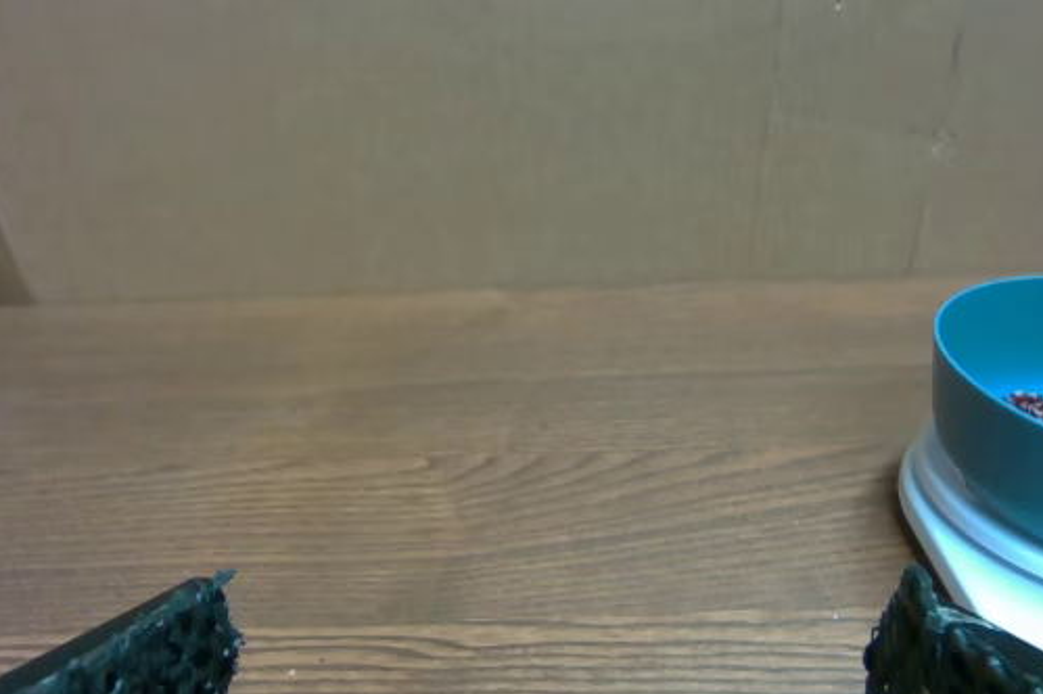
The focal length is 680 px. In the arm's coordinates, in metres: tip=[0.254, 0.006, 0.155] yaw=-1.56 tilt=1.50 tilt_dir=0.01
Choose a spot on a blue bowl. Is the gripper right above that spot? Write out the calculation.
Blue bowl: pixel (1035, 333)
Where the gripper would land: below the image
Offset right in the image ~ 0.242 m
Offset up in the image ~ 0.250 m
Image right, in the arm's axes = (cos(yaw), sin(yaw)) = (cos(-1.56), sin(-1.56)) = (0.011, -1.000)
Image up, in the arm's axes = (-sin(yaw), cos(yaw)) = (1.000, 0.011)
Move = offset right * image right + offset up * image up = 0.242 * (0.011, -1.000) + 0.250 * (1.000, 0.011) = (0.253, -0.239) m
Target = tip + move = (0.254, 0.006) + (0.253, -0.239) = (0.507, -0.233) m
Length of the move = sqrt(0.253**2 + (-0.239)**2) = 0.348 m
Lined up (within 0.02 m)? 0.348 >= 0.02, so no
